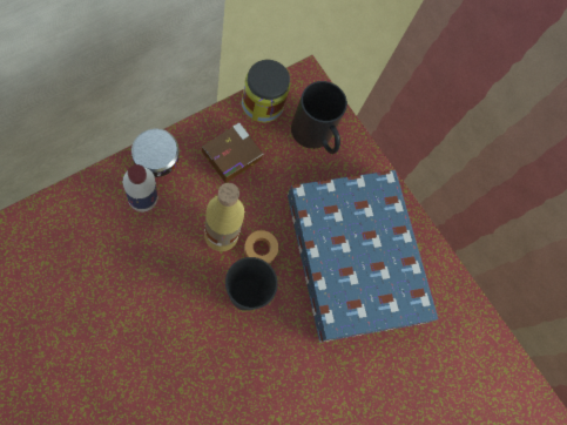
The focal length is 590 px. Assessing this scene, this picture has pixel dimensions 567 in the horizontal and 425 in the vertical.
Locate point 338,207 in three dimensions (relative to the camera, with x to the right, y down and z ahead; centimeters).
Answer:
(9.5, -1.0, 104.8)

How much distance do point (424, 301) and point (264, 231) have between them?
0.290m

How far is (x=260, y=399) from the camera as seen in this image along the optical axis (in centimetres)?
98.7

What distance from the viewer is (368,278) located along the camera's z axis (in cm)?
101.7

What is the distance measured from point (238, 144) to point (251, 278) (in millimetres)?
244

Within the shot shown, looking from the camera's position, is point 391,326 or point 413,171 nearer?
point 391,326

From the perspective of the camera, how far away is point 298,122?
1.075m

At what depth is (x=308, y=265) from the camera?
102.1 cm

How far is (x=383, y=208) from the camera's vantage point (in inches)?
41.69

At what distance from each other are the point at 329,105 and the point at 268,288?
365mm

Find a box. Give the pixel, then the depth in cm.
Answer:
[359, 256], 102.7 cm

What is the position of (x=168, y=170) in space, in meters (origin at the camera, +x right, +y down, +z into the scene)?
(-0.208, -0.075, 1.060)

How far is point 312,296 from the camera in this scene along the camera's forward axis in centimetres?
102.3

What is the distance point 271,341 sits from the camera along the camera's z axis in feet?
3.337

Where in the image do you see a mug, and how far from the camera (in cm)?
(323, 108), 113.5 cm

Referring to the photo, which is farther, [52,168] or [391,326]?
[52,168]

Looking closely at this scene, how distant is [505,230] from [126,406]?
3.250 ft

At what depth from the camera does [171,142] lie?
3.474 feet

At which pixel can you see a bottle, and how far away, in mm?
[140, 188], 956 mm
